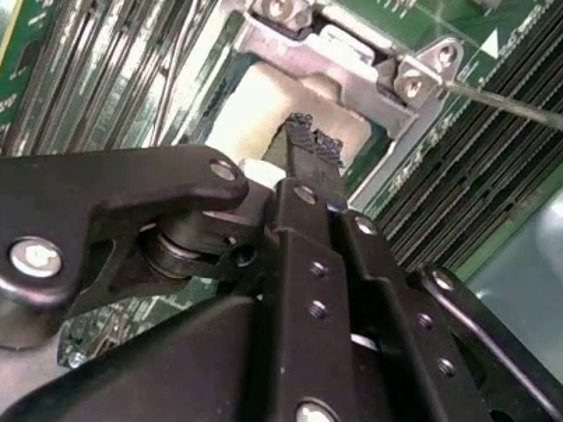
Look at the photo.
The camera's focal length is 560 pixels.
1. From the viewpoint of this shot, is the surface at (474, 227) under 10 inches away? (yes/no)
yes
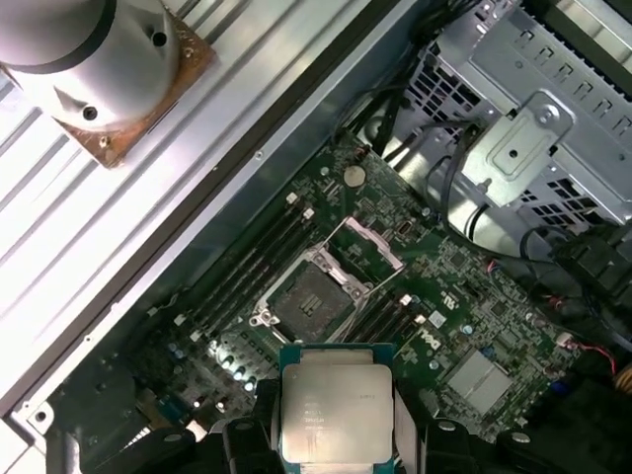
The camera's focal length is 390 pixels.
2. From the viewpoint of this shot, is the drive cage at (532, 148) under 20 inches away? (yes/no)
yes
